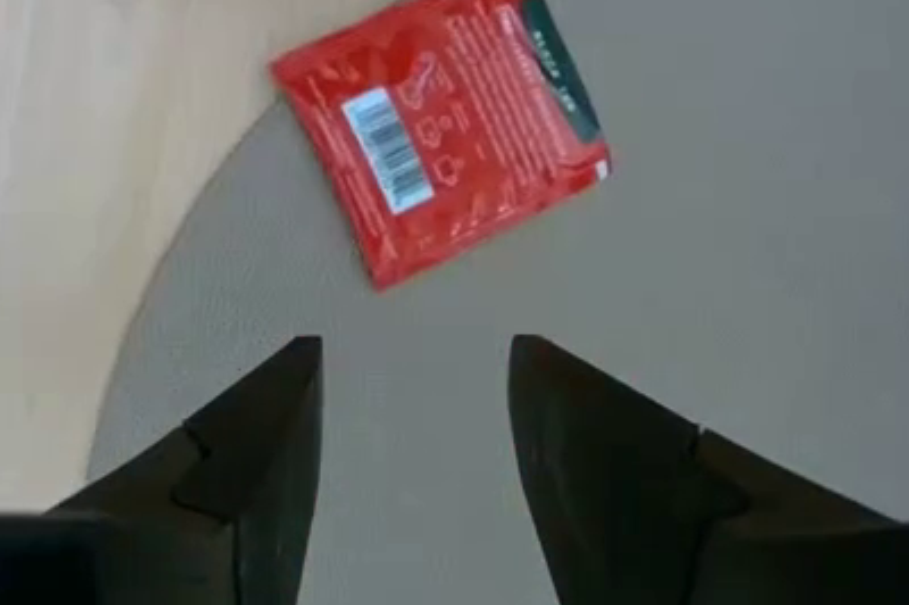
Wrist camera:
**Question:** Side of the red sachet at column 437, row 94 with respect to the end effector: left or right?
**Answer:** Hmm, right.

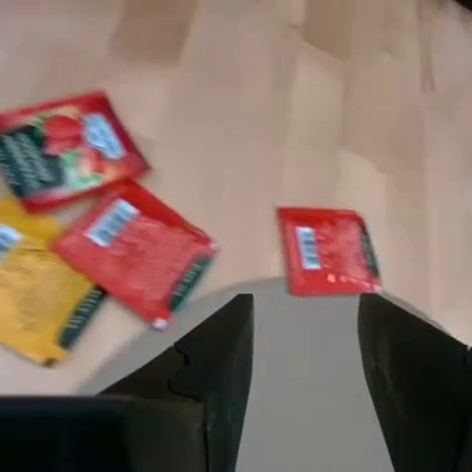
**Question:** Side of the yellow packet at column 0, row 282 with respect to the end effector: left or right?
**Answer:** Hmm, left.

